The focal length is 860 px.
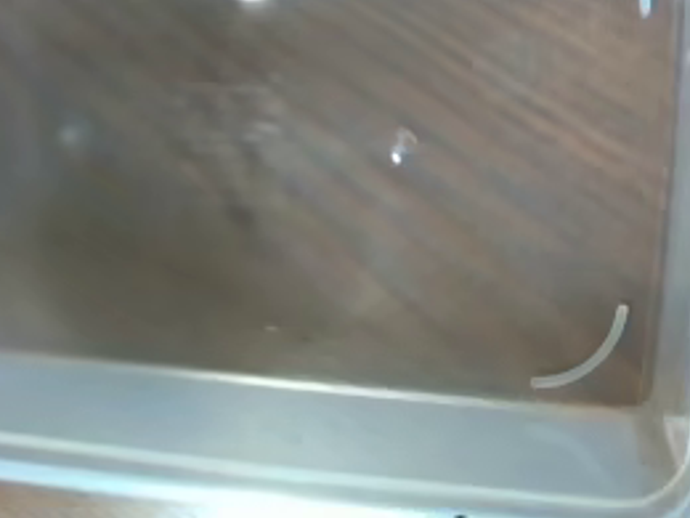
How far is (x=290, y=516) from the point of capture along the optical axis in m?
0.293

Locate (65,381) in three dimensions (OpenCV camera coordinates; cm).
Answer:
(-9.5, 4.3, 31.2)

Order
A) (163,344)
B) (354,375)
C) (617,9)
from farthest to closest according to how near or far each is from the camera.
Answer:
(163,344)
(354,375)
(617,9)

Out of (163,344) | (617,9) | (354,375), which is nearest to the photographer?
(617,9)

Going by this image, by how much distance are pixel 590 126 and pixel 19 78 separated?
204 millimetres

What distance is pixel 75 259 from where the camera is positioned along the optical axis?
1.053 ft

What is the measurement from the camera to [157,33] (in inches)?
12.31

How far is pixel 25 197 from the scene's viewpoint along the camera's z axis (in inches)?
12.91

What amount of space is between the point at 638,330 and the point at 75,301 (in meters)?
0.195

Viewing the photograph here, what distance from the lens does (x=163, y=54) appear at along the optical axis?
0.312m

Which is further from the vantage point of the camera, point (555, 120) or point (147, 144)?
point (147, 144)

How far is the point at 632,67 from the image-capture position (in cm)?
26.1

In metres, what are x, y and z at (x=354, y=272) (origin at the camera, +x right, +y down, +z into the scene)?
(0.004, 0.005, 0.288)

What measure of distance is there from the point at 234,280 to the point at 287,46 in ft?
0.264

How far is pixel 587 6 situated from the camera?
0.872ft

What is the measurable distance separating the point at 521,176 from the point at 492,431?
0.081 metres

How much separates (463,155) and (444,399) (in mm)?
79

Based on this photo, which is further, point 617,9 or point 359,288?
point 359,288

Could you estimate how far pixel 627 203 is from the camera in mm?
260

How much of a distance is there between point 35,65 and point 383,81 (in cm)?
12.9

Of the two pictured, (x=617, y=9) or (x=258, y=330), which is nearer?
(x=617, y=9)

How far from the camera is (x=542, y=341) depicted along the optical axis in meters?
0.267

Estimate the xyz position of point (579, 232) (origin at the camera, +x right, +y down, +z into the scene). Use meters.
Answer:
(0.074, -0.008, 0.264)
